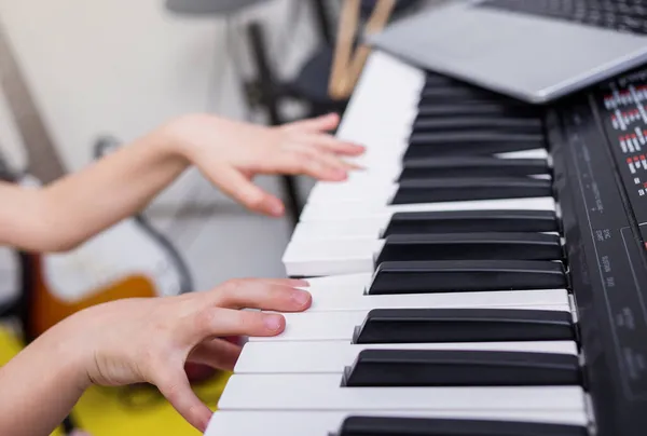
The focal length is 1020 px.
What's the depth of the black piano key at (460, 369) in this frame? Estimated at 38 centimeters.
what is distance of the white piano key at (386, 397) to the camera The depth is 38 centimeters.
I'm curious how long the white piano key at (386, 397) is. It measures roughly 13 centimeters.
